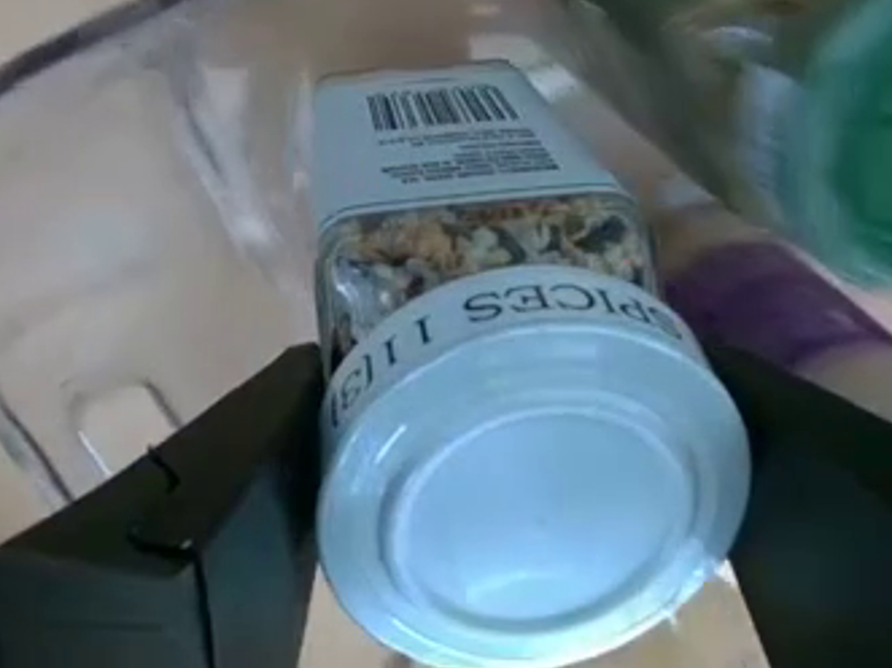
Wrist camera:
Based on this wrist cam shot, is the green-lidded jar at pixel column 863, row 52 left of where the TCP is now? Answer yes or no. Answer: No.
